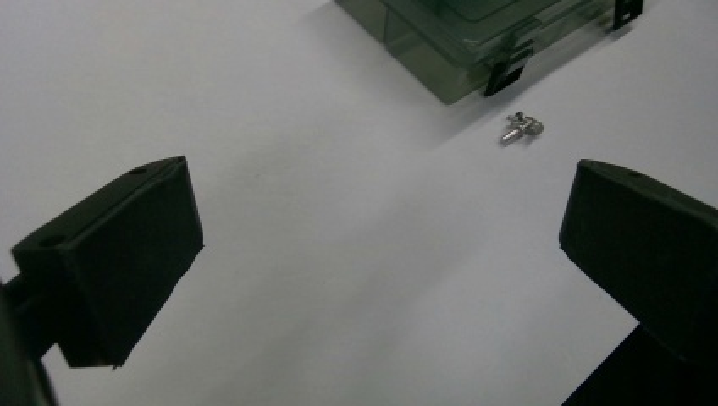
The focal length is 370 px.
Compute the depth of the screws located at (x=519, y=129) in camera coordinates. Answer in centimetres. Answer in JSON.
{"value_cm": 21.1}
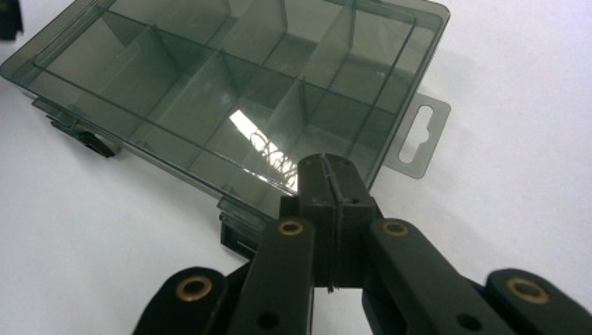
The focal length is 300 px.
Compute the depth of the point at (x=38, y=120) in camera coordinates. Answer in centimetres. Answer in JSON.
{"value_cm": 20.4}
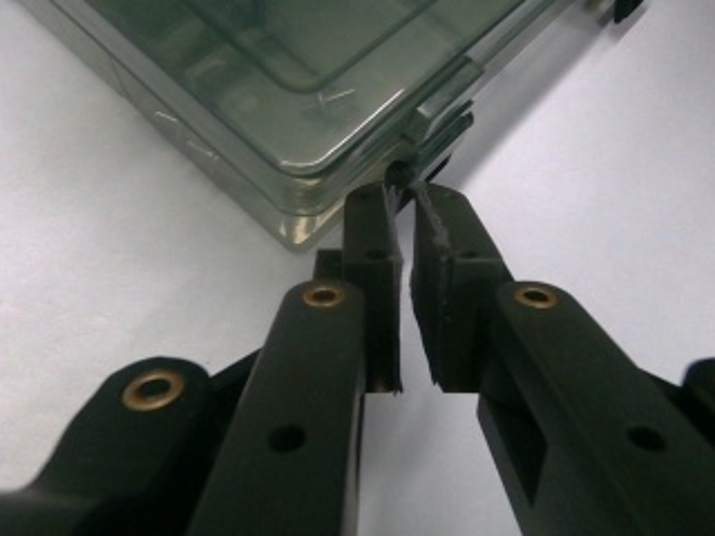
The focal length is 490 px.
Compute the depth of the box located at (x=269, y=68) in camera coordinates. Answer in centimetres. Answer in JSON.
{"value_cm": 9.6}
